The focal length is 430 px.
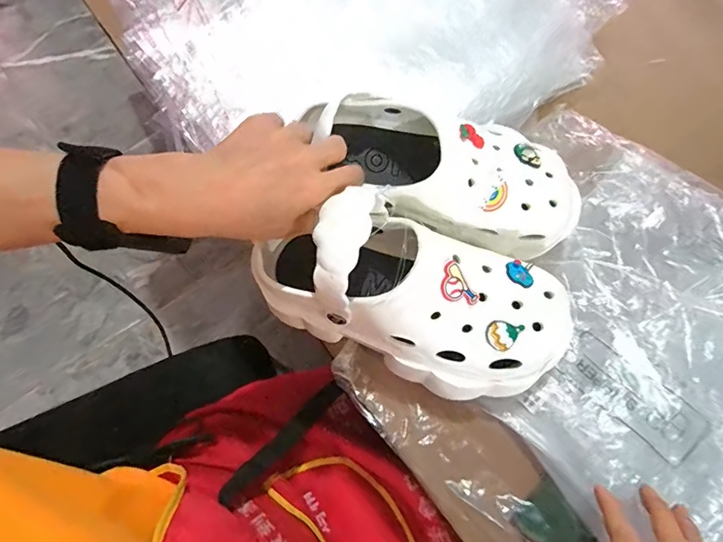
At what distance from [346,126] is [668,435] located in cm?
39.3

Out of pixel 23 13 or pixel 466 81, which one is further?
pixel 23 13

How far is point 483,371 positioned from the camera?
349 millimetres

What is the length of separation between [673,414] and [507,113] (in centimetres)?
33.2

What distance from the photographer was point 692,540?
30.9cm

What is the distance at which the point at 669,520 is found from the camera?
0.310 metres

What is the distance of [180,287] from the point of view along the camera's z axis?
1174 mm

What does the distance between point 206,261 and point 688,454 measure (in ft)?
3.587

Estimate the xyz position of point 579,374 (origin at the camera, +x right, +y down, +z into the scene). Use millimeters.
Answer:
(202, 96, 401)

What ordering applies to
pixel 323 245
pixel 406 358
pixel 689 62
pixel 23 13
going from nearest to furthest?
pixel 323 245
pixel 406 358
pixel 689 62
pixel 23 13

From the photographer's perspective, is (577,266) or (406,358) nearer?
(406,358)

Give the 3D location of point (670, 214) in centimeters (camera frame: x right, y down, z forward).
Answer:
(32.1, -5.9, 45.0)

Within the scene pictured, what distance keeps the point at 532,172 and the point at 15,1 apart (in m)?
2.034

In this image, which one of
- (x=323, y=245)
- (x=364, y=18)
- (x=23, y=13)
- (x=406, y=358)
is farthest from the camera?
(x=23, y=13)

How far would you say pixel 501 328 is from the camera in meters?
0.332

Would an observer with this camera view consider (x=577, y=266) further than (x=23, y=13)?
No

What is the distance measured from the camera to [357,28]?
19.21 inches

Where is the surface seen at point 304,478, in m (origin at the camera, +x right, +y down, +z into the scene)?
(-0.066, 0.242, 0.506)

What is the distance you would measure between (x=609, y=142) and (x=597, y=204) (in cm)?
7.7

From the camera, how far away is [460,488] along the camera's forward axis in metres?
0.365

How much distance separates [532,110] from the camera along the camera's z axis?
485mm

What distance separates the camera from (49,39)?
4.902 ft

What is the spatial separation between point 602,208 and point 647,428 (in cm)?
22.2
